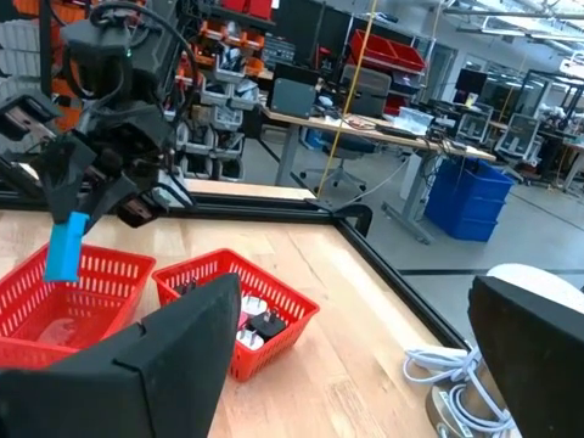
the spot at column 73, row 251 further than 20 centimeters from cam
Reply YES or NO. YES.
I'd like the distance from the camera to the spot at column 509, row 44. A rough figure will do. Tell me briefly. Close to 488 centimeters.
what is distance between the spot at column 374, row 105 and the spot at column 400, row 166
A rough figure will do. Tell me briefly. Estimated: 126 centimeters.
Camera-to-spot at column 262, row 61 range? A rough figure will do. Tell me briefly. About 223 centimeters.
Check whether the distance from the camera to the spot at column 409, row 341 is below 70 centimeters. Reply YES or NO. YES.
